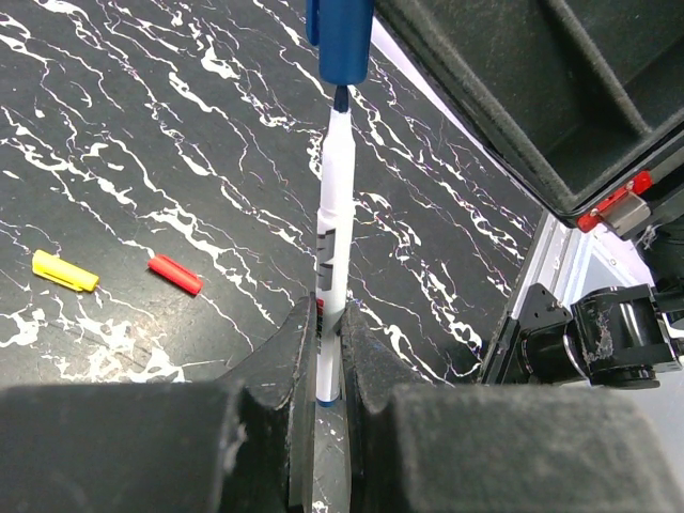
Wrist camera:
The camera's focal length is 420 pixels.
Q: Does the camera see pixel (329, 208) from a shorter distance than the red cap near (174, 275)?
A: Yep
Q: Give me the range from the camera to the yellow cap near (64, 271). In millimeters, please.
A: Looks like 280 mm.
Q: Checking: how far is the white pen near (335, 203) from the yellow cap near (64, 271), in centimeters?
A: Roughly 25.1 cm in a straight line.
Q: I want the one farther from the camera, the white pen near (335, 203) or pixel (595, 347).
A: Pixel (595, 347) lies farther out.
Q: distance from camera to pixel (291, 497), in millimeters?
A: The depth is 79 mm.
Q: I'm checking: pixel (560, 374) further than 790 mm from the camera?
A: Nope
